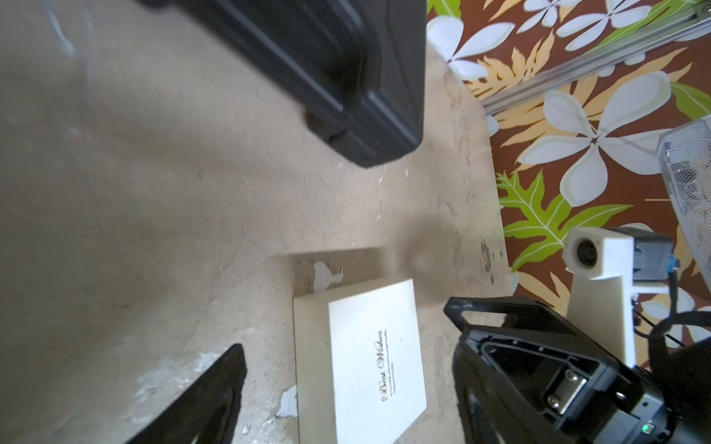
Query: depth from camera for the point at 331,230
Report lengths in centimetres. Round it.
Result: about 19 centimetres
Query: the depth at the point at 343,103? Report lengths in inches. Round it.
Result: about 6 inches
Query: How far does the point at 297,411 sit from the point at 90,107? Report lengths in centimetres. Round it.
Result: about 18 centimetres
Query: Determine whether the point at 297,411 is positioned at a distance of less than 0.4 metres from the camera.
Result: yes
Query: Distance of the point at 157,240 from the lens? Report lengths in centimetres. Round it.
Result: about 12 centimetres
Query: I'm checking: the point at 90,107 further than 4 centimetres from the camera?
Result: yes
